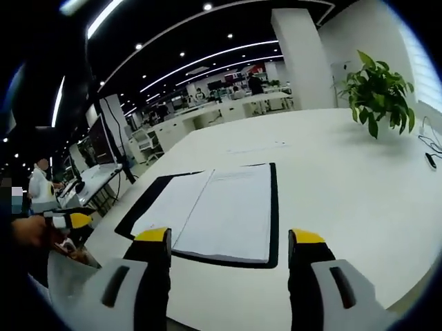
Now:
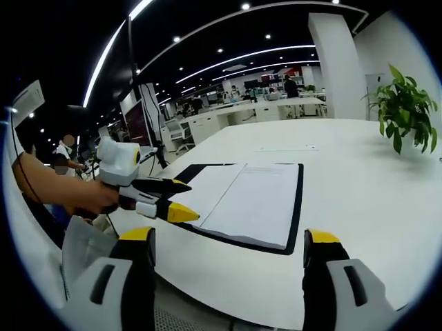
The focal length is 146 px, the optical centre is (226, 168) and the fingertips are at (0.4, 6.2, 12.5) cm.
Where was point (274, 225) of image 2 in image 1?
[252, 236]
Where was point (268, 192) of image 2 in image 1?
[241, 199]
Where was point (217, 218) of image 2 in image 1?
[190, 237]
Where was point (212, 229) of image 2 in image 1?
[185, 249]
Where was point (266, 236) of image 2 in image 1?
[245, 253]
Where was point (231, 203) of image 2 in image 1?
[201, 217]
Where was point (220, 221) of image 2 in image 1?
[193, 239]
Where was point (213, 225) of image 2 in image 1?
[185, 245]
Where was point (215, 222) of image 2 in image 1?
[188, 241]
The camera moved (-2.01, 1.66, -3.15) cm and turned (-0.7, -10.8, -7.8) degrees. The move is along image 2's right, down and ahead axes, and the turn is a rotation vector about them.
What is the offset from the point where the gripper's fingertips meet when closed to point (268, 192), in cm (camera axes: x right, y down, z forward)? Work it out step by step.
Match in image 1: (241, 199)
Lens distortion: small
Without the rotation = (241, 199) rotated by (0.7, 10.8, 7.8) degrees = (265, 202)
Disparity in y = 202 - 192 = 10 px
Pixels from centre = 202 - 168 = 34 px
Depth = (focal length * move down - pixels from centre * move ahead) / disparity = (146 * 1.66 - 34 * (-3.15)) / 10 = (242.36 - (-107.1)) / 10 = 349.46 / 10 = 34.9 cm
Right of the camera ~ 10.5 cm
Down from the camera ~ 5.7 cm
From the fingertips = (right, down, depth) - fingertips = (10.5, 5.7, 34.9) - (0.4, 6.2, 12.5) = (10.1, -0.5, 22.4) cm
Between the fingers? no
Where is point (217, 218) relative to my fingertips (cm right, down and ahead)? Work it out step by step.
Match in image 1: (190, 237)
Lens distortion: too large to triangulate
Depth ~ 31.4 cm
Right of the camera ~ -2.0 cm
Down from the camera ~ 11.2 cm
From the fingertips = (right, down, depth) - fingertips = (-2.0, 11.2, 31.4) - (0.4, 6.2, 12.5) = (-2.4, 5.0, 18.9) cm
Between the fingers? no
